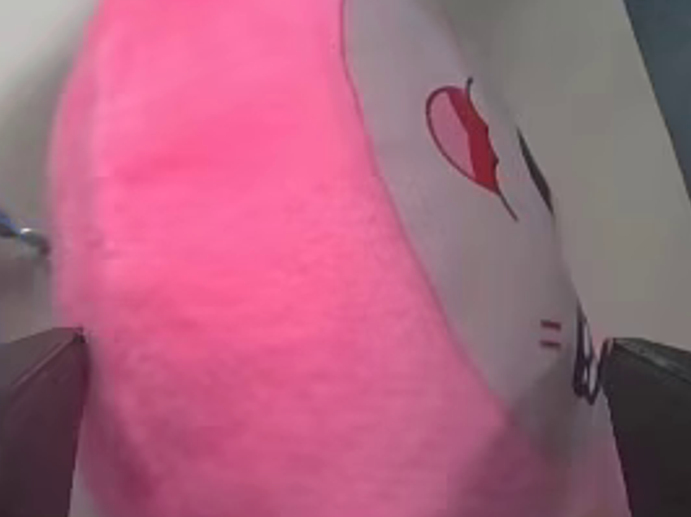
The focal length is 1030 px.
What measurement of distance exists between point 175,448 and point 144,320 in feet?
0.043

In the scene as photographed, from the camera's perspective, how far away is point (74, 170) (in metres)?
0.109

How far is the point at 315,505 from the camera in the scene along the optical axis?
0.322 ft

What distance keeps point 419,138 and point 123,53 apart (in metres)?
0.034

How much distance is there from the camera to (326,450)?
0.097 metres

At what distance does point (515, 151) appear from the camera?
124 millimetres

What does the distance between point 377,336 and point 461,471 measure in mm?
16

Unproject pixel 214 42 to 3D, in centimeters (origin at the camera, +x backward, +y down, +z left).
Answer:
(-11.1, -2.3, 1.4)

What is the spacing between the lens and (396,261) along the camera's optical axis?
3.93 inches

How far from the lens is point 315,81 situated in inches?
4.19

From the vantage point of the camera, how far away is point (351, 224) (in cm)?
10.0

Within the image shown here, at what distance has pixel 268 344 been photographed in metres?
0.098

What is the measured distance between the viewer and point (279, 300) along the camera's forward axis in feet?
0.323

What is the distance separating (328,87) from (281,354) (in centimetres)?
2.9

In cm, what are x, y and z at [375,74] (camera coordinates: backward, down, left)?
(-11.1, -2.0, -0.3)

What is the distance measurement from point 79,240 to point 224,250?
0.057ft

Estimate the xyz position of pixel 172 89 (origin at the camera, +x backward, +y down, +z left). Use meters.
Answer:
(-0.109, -0.018, 0.019)
